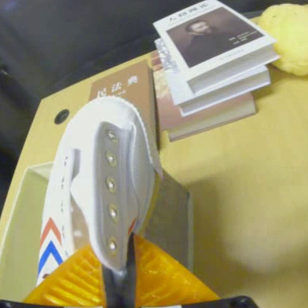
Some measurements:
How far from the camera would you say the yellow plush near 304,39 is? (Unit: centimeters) 34.1
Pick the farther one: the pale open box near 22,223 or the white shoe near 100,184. pale open box
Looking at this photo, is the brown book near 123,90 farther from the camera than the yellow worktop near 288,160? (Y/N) Y
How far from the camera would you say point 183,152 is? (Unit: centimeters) 44.7
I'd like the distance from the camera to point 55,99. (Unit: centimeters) 78.4
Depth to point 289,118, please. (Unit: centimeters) 39.1
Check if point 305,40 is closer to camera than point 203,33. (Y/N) Y
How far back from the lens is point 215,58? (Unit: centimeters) 38.0
